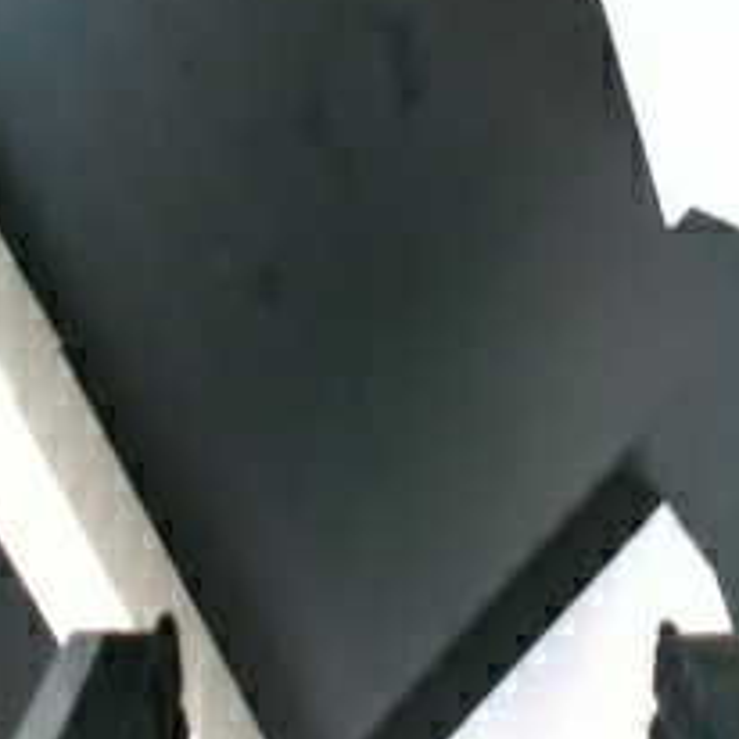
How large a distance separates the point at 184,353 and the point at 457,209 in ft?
0.315

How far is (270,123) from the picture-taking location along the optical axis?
0.597 feet

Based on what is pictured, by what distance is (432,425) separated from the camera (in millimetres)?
200

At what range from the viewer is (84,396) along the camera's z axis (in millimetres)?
194

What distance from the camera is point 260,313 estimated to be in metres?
0.192

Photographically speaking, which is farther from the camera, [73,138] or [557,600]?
[557,600]

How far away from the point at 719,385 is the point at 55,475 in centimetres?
22.2

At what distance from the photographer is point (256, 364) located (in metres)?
0.194

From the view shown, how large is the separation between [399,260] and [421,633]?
3.17 inches

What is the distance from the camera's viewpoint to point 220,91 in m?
0.180

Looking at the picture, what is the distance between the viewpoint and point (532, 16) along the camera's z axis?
0.179m

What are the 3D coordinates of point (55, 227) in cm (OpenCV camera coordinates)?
(-10.1, -2.6, 18.5)

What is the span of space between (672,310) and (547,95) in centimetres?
6.3

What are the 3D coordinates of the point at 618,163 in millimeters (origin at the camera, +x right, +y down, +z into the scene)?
(83, -39, 188)

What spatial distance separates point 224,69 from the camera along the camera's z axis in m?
0.179

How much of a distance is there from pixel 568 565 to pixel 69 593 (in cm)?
17.0

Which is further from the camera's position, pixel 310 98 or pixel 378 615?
pixel 378 615

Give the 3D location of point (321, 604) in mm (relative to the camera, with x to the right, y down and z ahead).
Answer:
(-18, 49, 210)

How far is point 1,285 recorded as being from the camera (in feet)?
0.586

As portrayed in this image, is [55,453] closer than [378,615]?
Yes

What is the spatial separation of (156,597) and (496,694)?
0.414 feet
